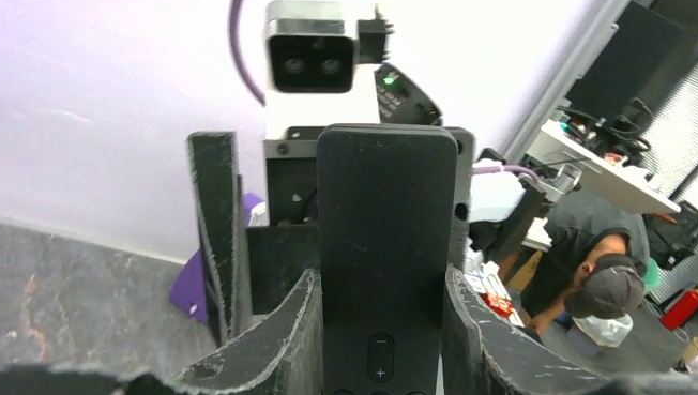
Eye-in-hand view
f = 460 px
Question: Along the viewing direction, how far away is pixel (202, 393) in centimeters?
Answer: 4.5 cm, roughly.

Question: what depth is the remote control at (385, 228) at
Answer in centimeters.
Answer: It's 13.0 cm away.

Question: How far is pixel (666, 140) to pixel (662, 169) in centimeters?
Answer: They're about 25.8 cm apart.

